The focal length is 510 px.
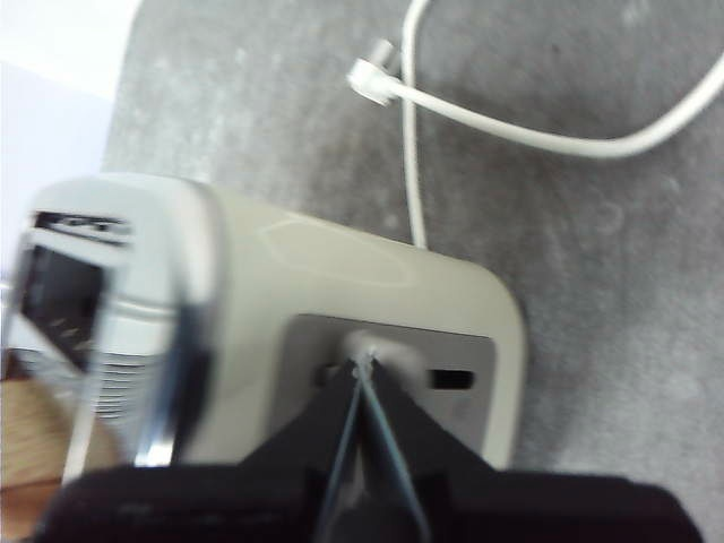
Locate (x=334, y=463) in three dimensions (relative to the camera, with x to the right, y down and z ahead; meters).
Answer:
(-0.006, 0.031, 0.082)

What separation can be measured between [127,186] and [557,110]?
0.666 feet

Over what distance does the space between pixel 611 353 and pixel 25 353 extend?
0.25 m

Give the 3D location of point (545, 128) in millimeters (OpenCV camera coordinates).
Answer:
(89, -72, 261)

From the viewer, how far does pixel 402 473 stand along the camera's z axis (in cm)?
8.1

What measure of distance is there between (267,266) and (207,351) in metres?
0.03

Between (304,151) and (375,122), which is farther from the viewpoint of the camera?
(304,151)

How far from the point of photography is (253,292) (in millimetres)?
136

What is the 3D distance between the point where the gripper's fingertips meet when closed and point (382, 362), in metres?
0.03

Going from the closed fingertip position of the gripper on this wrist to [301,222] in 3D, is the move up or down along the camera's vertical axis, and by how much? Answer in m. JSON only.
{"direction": "up", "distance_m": 0.041}

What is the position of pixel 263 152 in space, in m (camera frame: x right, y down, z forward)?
(-0.103, -0.113, 0.489)

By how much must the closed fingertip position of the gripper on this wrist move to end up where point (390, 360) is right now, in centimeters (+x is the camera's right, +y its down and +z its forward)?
(0.7, 0.4, 3.3)

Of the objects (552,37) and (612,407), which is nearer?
(612,407)

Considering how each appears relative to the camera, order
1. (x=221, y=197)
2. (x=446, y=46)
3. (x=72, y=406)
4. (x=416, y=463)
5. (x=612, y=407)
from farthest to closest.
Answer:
(x=446, y=46) > (x=612, y=407) > (x=72, y=406) > (x=221, y=197) > (x=416, y=463)

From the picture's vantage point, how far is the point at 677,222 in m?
0.21

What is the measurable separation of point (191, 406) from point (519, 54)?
0.820 ft

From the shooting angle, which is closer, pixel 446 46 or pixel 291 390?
pixel 291 390

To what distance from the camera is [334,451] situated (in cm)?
8.5

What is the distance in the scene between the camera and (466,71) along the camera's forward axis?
1.001 feet

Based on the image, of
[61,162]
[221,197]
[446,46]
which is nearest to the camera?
[221,197]

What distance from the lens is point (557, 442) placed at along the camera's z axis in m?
0.23

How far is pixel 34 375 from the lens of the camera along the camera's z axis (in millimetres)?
212

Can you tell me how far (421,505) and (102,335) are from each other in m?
0.12

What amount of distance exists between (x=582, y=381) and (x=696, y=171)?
0.328 ft

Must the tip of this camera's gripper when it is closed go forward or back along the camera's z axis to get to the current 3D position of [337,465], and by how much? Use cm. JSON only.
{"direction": "back", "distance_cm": 4.9}

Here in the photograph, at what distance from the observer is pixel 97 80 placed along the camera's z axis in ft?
3.29

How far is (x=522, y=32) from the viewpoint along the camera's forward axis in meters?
0.28
